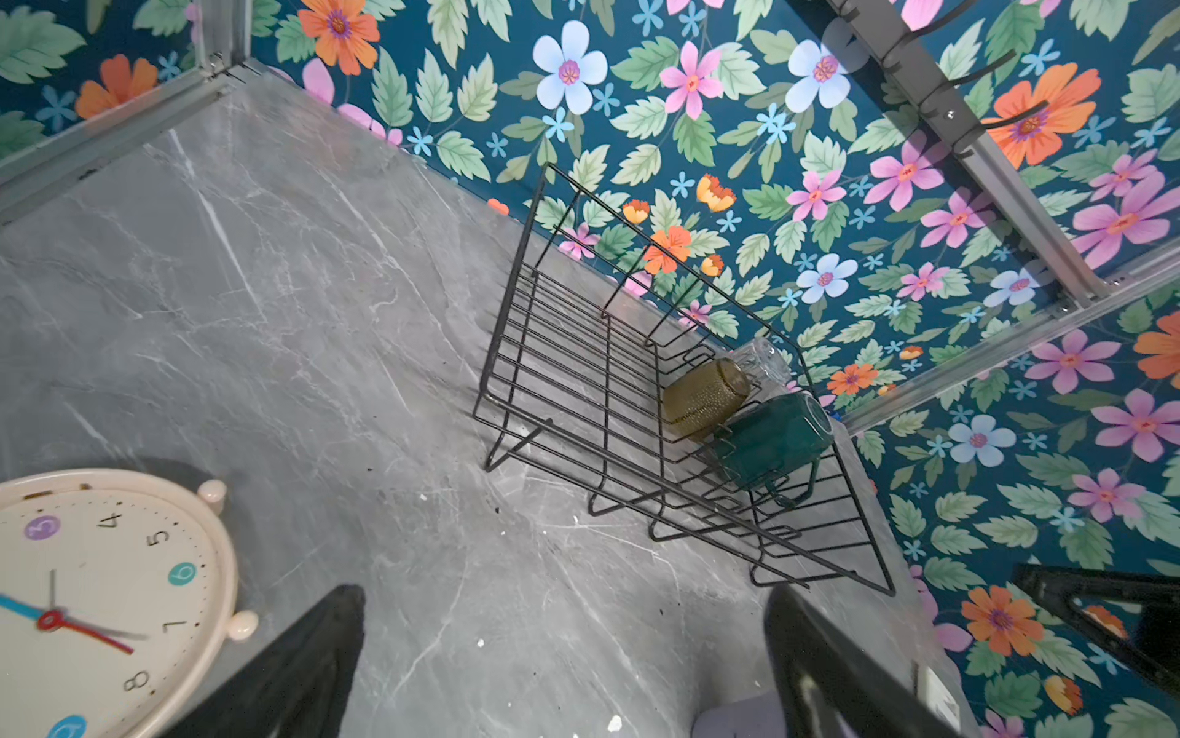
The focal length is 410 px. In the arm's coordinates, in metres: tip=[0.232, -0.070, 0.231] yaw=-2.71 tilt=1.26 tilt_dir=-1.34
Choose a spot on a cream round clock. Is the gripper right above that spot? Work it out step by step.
Cream round clock: pixel (117, 549)
Where the gripper would land: (352, 710)
Gap right in the picture ≈ -0.130 m
Gap up in the picture ≈ 0.051 m
Picture right, in the arm's axes = (cos(yaw), sin(yaw)) = (cos(-2.71), sin(-2.71)) = (-0.908, -0.418)
Picture up, in the arm's axes = (-sin(yaw), cos(yaw)) = (0.418, -0.908)
Move = gap right · picture right + gap up · picture up = -0.130 · (-0.908, -0.418) + 0.051 · (0.418, -0.908) = (0.139, 0.008) m
Goal = tip + move = (0.232, -0.070) + (0.139, 0.008) = (0.371, -0.062) m
Distance to move = √(0.139² + 0.008²) = 0.139 m
Lined up (within 0.02 m)? 0.139 ≥ 0.02, so no
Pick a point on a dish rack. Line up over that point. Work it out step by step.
Dish rack: pixel (587, 352)
Where the gripper would land: (352, 710)
Gap right in the picture ≈ 0.168 m
Gap up in the picture ≈ 0.342 m
Picture right, in the arm's axes = (cos(yaw), sin(yaw)) = (cos(-2.71), sin(-2.71)) = (-0.908, -0.418)
Picture up, in the arm's axes = (-sin(yaw), cos(yaw)) = (0.418, -0.908)
Move = gap right · picture right + gap up · picture up = 0.168 · (-0.908, -0.418) + 0.342 · (0.418, -0.908) = (-0.010, -0.381) m
Goal = tip + move = (0.232, -0.070) + (-0.010, -0.381) = (0.222, -0.451) m
Distance to move = √((-0.010)² + (-0.381)²) = 0.381 m
Lined up before the move (within 0.02 m)? 0.381 ≥ 0.02, so no
